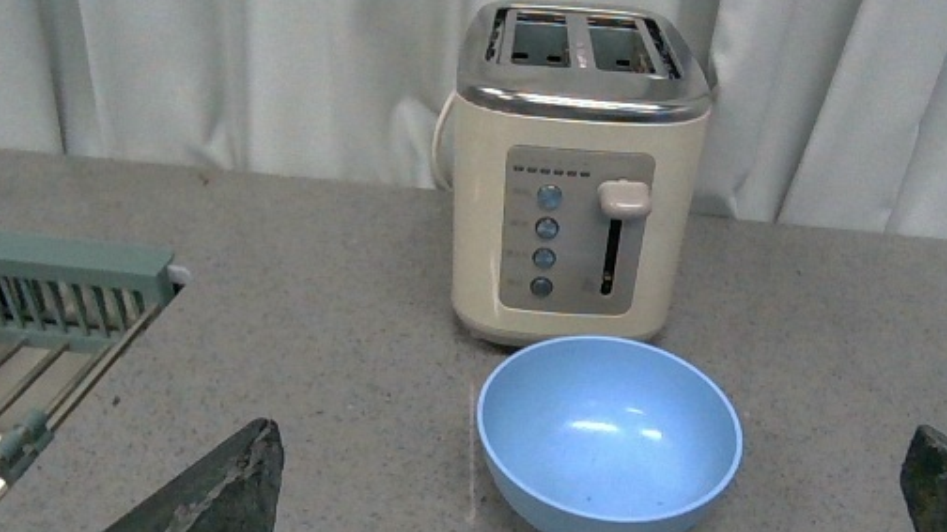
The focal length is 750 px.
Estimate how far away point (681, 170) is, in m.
0.434
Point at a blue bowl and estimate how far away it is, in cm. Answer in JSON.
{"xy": [611, 438], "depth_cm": 43.8}
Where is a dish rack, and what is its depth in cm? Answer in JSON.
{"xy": [25, 316], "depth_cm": 61.1}
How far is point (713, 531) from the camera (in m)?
0.392
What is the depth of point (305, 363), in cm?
49.1
